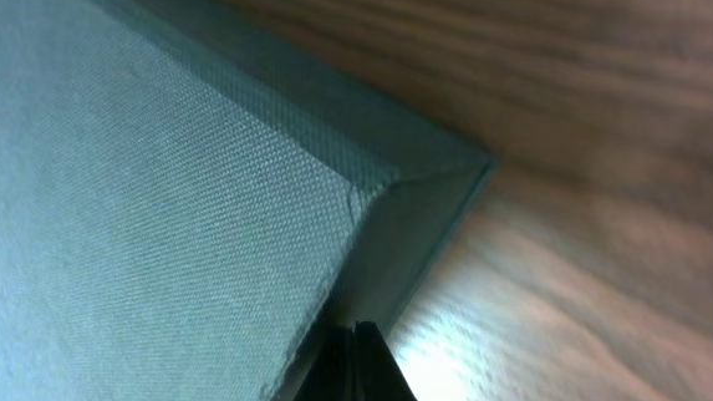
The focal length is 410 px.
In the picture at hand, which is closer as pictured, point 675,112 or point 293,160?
point 293,160

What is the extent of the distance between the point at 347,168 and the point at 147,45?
0.054 m

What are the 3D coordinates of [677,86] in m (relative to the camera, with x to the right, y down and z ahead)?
(0.082, -0.029, 0.105)

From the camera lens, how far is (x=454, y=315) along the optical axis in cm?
14.2

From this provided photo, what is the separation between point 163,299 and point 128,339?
20 millimetres

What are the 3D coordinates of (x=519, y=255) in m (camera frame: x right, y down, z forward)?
(0.052, 0.018, 0.129)

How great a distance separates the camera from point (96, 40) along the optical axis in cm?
9.2

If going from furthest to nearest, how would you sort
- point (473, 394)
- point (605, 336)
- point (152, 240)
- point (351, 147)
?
point (473, 394), point (605, 336), point (152, 240), point (351, 147)

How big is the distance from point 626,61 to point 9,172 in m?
0.177

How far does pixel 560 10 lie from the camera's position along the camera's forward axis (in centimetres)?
11.5

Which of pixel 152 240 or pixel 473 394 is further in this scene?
pixel 473 394

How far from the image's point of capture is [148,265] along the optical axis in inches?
3.62

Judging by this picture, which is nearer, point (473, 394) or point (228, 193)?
point (228, 193)

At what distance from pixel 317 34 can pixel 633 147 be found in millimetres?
111

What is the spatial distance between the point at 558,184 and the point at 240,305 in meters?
0.096

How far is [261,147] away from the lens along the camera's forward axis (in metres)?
0.073

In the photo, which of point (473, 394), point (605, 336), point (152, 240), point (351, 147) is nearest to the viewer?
point (351, 147)

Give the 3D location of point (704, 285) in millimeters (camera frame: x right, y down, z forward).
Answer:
(91, 22, 107)

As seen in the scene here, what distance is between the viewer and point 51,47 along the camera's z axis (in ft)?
0.327

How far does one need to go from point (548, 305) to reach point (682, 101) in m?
0.066

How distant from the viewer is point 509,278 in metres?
0.131

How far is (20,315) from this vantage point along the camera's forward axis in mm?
124

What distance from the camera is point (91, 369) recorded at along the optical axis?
0.109m
